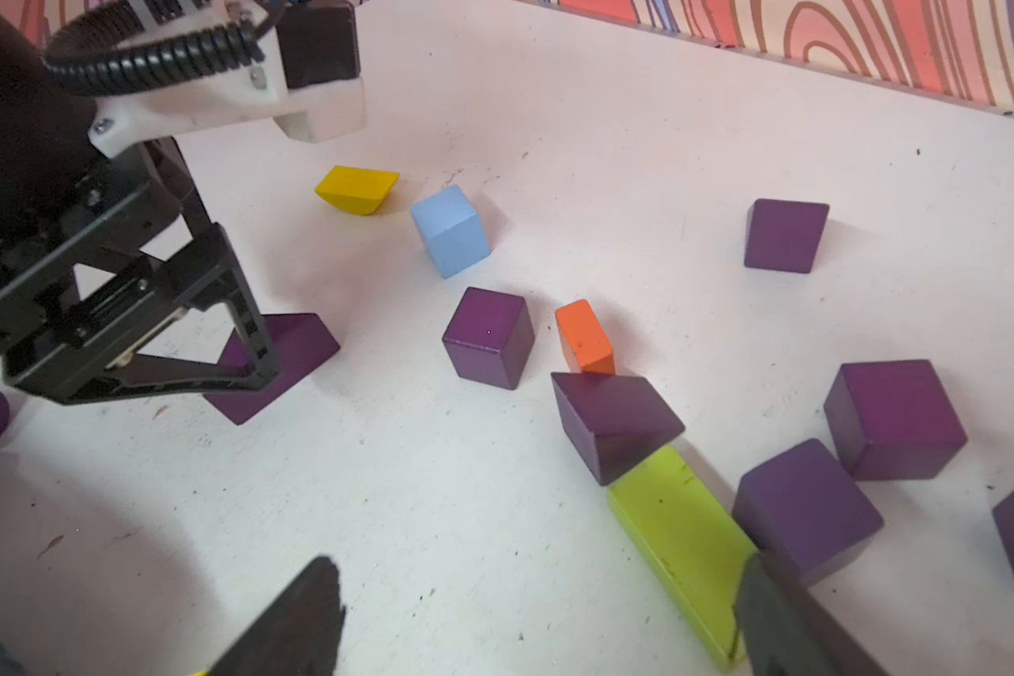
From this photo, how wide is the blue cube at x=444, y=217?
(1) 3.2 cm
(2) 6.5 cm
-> 1
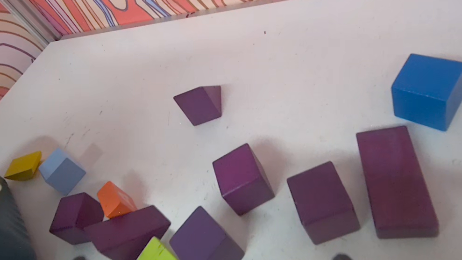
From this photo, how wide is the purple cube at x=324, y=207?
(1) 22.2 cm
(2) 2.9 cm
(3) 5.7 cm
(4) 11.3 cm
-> 2
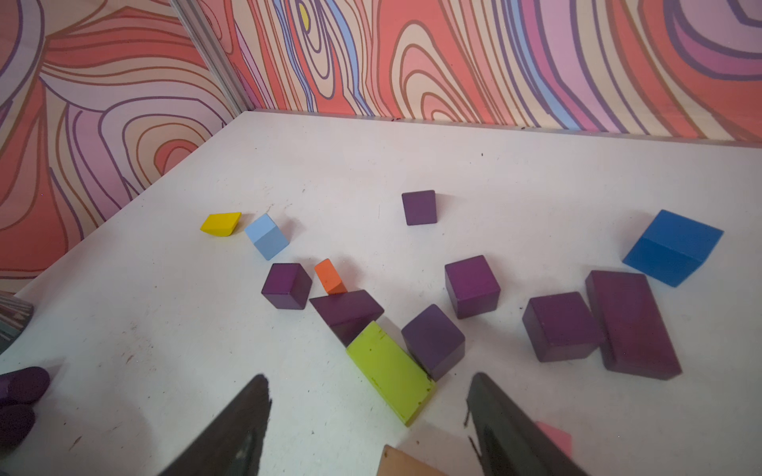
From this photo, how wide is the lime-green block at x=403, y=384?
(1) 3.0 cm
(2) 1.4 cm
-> 1
